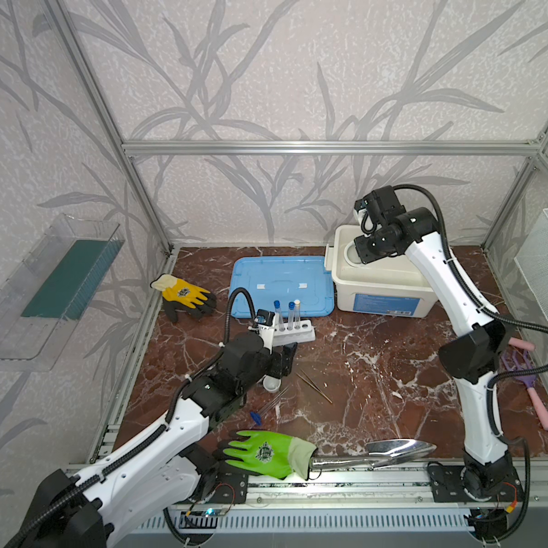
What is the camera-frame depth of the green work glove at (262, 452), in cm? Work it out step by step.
Actual size ≈ 22.9 cm
Edges: (216, 441), (309, 462)
Size in the image = √((309 − 216)² + (462 − 441)²) = 95 px
Focal length ≈ 340 px
Distance from the camera = focal length × actual size ÷ size in the image = 340 × 22.9 ÷ 95 = 82.0 cm
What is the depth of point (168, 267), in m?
1.218
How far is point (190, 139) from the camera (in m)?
0.971
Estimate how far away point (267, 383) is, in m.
0.892
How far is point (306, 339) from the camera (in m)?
0.999
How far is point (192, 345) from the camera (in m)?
0.991
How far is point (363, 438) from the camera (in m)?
0.826
